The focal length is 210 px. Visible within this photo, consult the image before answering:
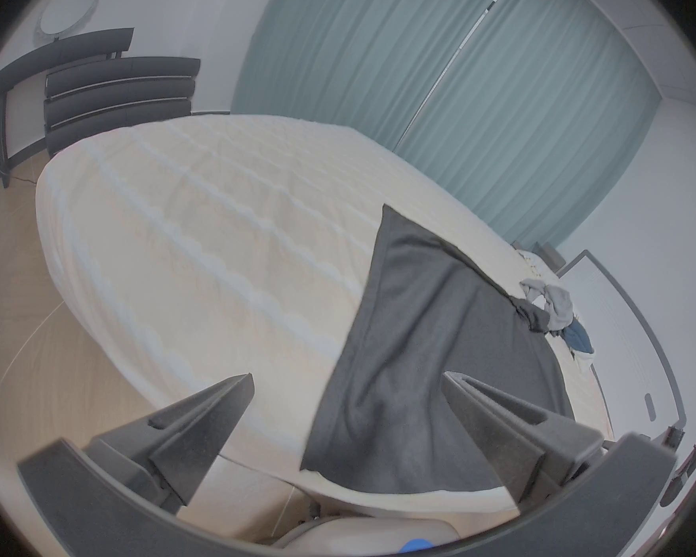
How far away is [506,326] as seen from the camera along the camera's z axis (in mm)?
324

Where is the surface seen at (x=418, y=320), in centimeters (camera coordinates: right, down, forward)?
(7.5, 4.5, 21.0)

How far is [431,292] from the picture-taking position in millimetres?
260

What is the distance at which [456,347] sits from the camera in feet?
0.71

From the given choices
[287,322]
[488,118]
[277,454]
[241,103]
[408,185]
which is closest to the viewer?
[277,454]

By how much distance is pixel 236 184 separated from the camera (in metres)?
0.22

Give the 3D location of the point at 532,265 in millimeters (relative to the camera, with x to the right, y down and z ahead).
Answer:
(1260, -84, 1112)

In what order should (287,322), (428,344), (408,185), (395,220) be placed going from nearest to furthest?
1. (287,322)
2. (428,344)
3. (395,220)
4. (408,185)

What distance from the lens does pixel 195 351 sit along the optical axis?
0.355ft

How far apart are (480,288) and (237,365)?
1.375 feet

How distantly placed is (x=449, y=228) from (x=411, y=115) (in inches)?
48.82

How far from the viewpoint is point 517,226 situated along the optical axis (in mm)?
1425

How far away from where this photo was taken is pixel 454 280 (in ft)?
1.07

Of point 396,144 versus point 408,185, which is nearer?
point 408,185

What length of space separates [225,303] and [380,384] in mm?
131

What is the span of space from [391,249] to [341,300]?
0.422 ft

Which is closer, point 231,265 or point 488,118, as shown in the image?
point 231,265

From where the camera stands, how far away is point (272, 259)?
181 millimetres

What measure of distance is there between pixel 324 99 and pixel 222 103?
40.72 inches

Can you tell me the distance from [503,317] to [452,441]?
1.008 ft

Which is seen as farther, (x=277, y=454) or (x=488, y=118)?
(x=488, y=118)

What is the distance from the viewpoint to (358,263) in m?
0.24

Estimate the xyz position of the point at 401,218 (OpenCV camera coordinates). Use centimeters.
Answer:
(10.2, -11.5, 37.8)
